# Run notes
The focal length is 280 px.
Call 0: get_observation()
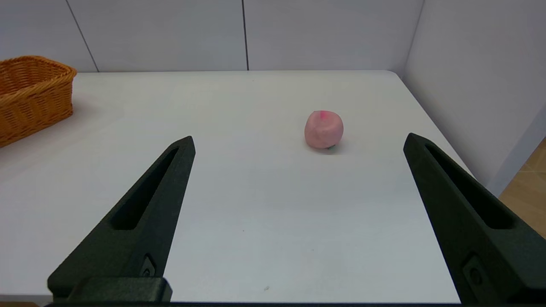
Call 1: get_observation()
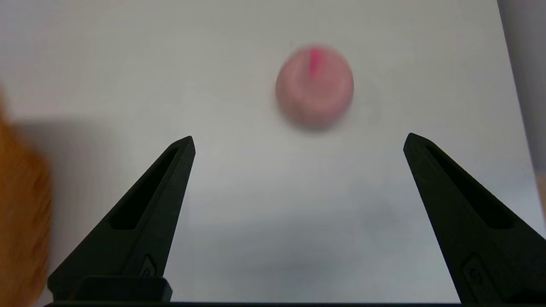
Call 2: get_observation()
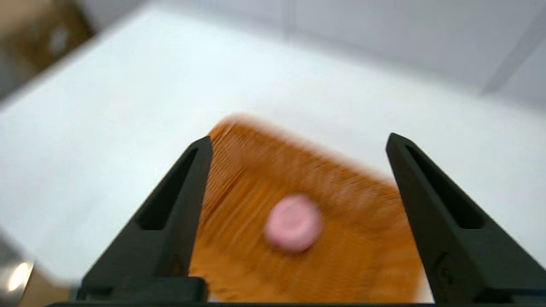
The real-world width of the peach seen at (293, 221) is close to 63 mm.
